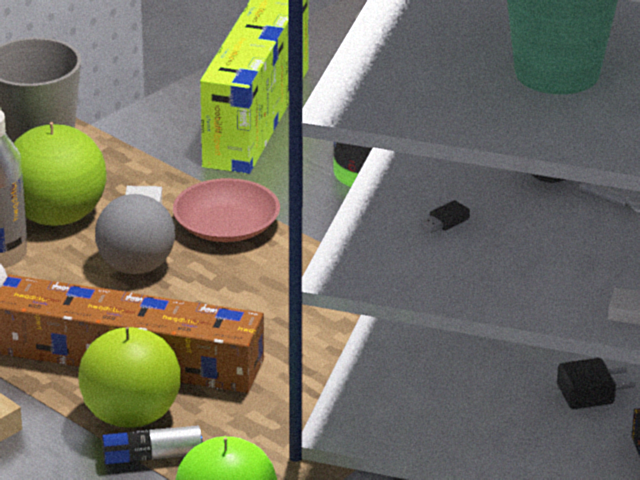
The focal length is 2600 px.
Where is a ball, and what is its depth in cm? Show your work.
Location: (134, 233)
Opposite edges: (95, 234), (174, 234)
Apparent span = 174 - 95 = 79 px
Actual span ≈ 6.2 cm
Distance = focal length · actual span / apparent span = 2600 · 6.2 / 79 = 204.1 cm
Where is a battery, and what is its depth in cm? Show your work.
Location: (150, 444)
Opposite edges: (103, 449), (201, 439)
Apparent span = √((201 - 103)² + (449 - 439)²) = 99 px
Actual span ≈ 7.0 cm
Distance = focal length · actual span / apparent span = 2600 · 7.0 / 99 = 183.8 cm
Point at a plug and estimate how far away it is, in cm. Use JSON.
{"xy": [589, 383], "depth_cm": 189.9}
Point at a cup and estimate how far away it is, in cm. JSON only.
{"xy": [38, 84], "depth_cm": 212.9}
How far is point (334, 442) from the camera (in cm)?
187.3
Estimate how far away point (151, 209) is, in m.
2.04
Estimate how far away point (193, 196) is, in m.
2.14
